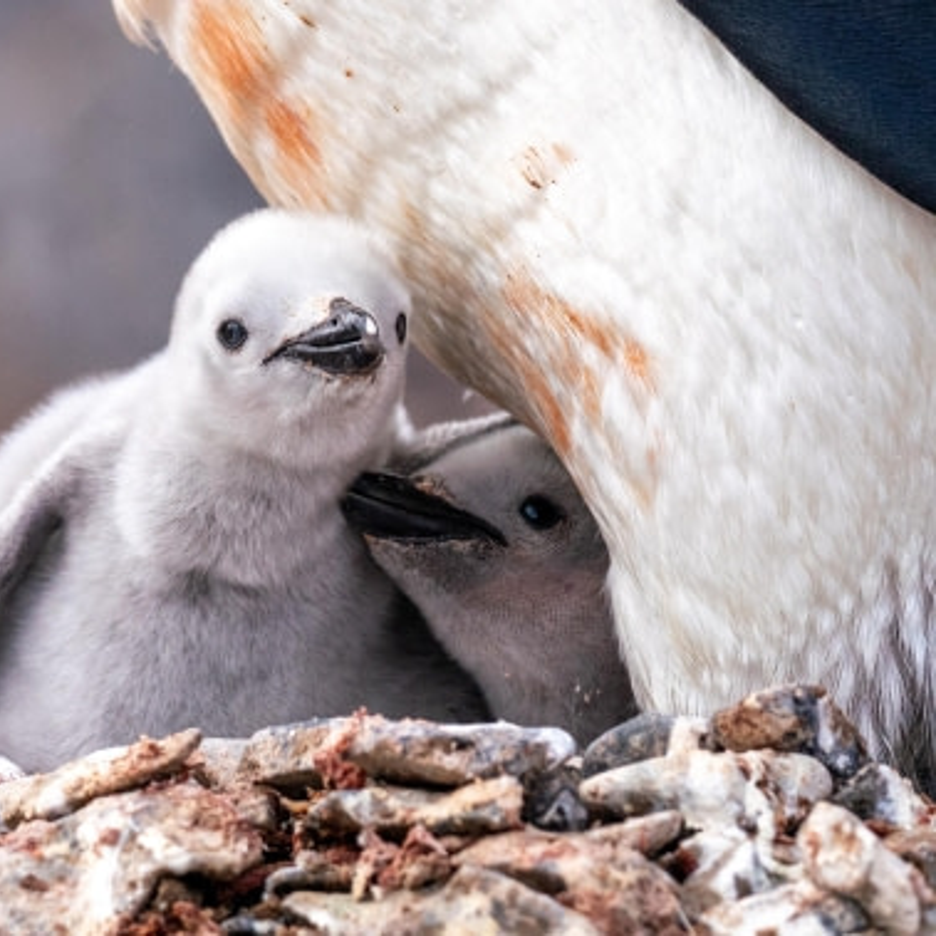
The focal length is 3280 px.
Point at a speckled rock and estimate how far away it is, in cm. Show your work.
Pixel: (397, 751)
Opposite edges: (241, 758), (575, 746)
Apparent size = sqrt((575 - 241)**2 + (758 - 746)**2) = 334 px
True size ~ 6.1 cm
Depth = focal length * true size / apparent size = 3280 * 6.1 / 334 = 59.9 cm
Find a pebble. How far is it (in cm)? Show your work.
Pixel: (422, 808)
Opposite edges: (305, 815), (521, 806)
Apparent size = sqrt((521 - 305)**2 + (815 - 806)**2) = 216 px
True size ~ 3.9 cm
Depth = focal length * true size / apparent size = 3280 * 3.9 / 216 = 59.2 cm
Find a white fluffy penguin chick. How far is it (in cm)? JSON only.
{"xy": [179, 533], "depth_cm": 77.1}
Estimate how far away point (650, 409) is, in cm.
67.7
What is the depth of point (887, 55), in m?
0.632
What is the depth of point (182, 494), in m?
0.770
